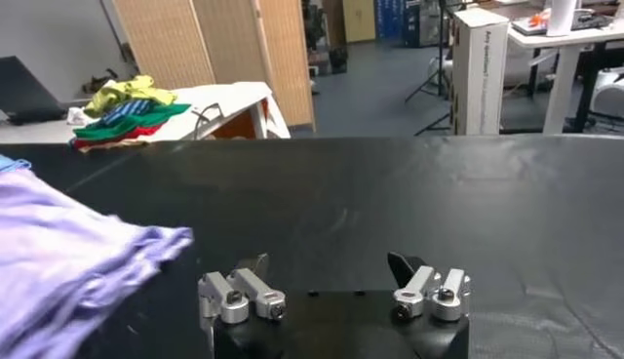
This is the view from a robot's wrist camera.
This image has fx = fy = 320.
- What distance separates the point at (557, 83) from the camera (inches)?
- 46.5 in
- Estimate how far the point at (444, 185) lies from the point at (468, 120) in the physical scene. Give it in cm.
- 87.7 cm
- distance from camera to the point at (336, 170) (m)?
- 0.518 m
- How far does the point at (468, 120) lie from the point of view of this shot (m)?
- 1.178 m
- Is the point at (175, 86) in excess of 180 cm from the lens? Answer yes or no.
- Yes
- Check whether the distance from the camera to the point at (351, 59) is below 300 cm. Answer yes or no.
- No
